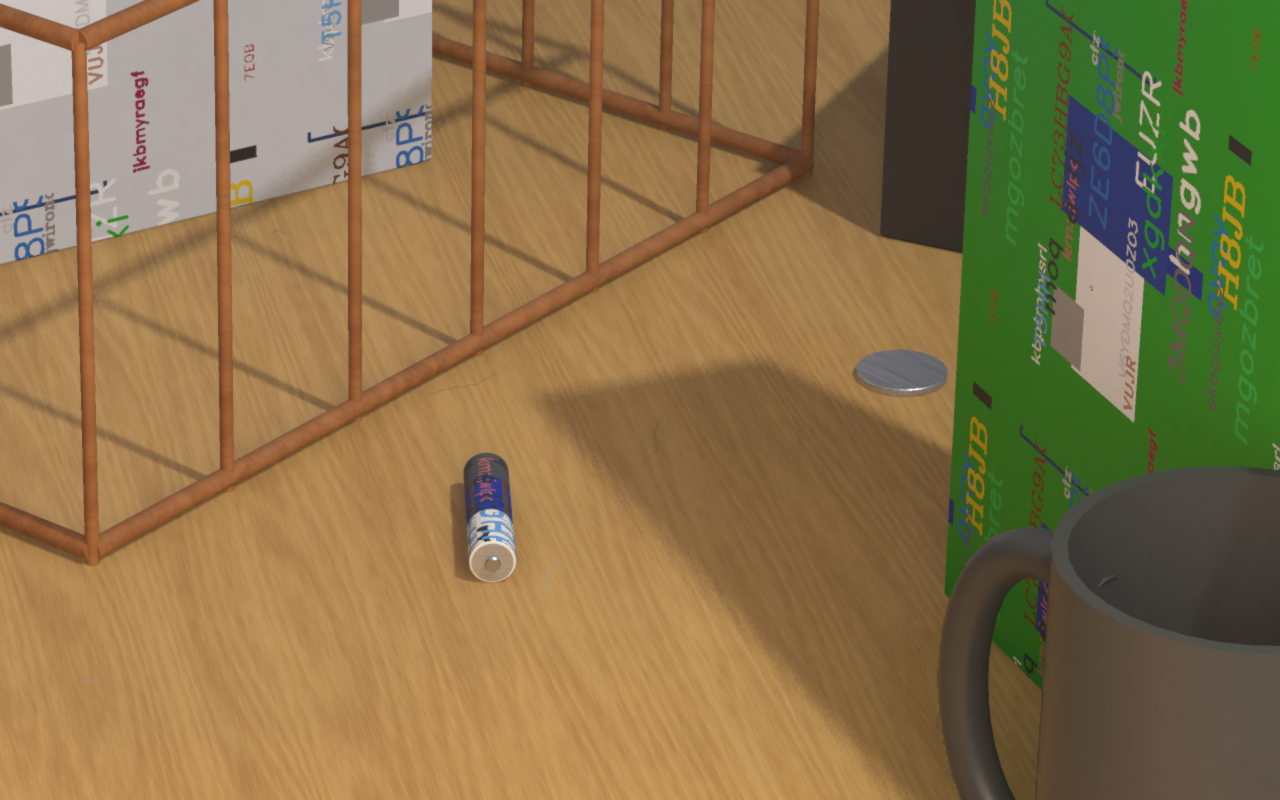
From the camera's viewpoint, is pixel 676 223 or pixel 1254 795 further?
pixel 676 223

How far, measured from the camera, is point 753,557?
1.222 meters

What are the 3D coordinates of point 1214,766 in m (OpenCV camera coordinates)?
(0.103, 0.066, 0.969)

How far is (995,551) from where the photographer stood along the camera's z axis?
1034 millimetres

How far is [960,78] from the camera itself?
53.12 inches

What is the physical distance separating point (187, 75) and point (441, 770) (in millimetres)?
285

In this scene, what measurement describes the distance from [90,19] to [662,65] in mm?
168

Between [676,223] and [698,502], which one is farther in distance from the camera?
[676,223]

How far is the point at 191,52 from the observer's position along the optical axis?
135.8 centimetres

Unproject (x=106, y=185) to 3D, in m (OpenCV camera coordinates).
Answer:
(-0.134, -0.054, 1.359)

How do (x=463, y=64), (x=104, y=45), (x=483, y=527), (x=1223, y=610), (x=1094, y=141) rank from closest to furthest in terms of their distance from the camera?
1. (x=1223, y=610)
2. (x=1094, y=141)
3. (x=483, y=527)
4. (x=104, y=45)
5. (x=463, y=64)

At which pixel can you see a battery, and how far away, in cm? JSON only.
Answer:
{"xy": [489, 517], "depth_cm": 121.4}

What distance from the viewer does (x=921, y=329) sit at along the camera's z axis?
4.364 ft

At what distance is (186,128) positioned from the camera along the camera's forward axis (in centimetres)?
136.6

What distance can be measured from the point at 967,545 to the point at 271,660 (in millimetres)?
155

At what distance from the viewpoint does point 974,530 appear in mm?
1187

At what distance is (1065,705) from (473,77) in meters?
0.340

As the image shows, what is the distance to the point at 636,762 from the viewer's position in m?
1.139
